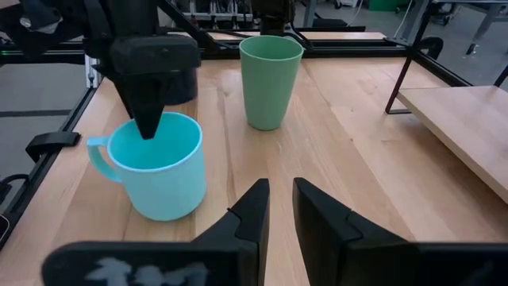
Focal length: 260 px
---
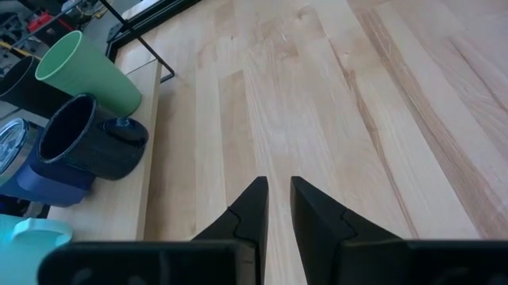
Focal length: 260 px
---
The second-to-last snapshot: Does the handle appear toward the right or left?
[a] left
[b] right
[a]
